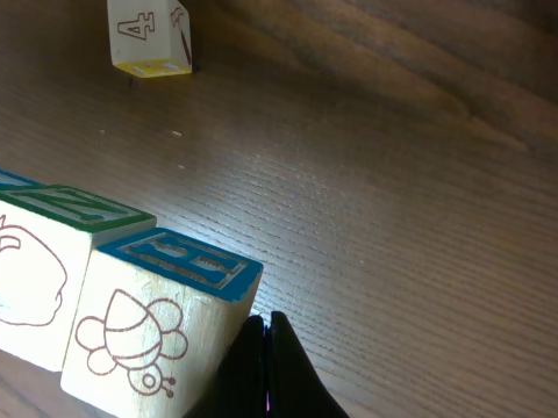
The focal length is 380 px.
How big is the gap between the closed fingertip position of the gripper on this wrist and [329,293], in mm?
107

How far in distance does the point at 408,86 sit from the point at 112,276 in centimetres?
15.7

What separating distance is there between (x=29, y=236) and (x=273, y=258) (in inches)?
5.15

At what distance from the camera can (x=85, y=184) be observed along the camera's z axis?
0.206 meters

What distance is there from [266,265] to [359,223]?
52 millimetres

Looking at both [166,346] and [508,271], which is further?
[508,271]

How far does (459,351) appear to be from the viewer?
0.630 feet

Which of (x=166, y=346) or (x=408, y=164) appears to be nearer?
(x=166, y=346)

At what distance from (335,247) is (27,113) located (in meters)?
0.187

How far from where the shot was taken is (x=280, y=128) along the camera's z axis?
18.9 centimetres

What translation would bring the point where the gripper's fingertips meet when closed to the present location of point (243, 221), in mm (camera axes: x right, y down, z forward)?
(-13, -28, 103)

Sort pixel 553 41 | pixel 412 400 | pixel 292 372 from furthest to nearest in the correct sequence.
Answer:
pixel 412 400
pixel 553 41
pixel 292 372

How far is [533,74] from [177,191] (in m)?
0.177

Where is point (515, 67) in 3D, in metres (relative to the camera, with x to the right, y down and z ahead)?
(0.106, -0.063, 0.174)

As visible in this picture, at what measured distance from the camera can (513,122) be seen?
0.579 ft

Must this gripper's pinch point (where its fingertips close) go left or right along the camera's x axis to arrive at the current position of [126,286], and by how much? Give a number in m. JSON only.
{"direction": "left", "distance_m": 0.026}

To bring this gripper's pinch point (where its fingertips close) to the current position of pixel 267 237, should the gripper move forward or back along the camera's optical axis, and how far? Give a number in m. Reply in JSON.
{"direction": "forward", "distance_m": 0.102}

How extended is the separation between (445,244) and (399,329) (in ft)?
0.160

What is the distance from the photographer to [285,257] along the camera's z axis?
197mm

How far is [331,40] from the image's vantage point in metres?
0.181

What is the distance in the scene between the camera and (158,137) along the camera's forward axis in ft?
0.647

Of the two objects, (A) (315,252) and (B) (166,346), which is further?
(A) (315,252)

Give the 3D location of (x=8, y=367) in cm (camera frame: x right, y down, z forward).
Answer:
(-17.3, 10.2, 23.0)

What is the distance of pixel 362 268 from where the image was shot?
193mm

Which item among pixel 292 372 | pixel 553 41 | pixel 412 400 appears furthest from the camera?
pixel 412 400

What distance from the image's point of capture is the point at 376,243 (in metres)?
0.190

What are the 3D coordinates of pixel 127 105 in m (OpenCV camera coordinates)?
(-0.081, -0.056, 0.197)
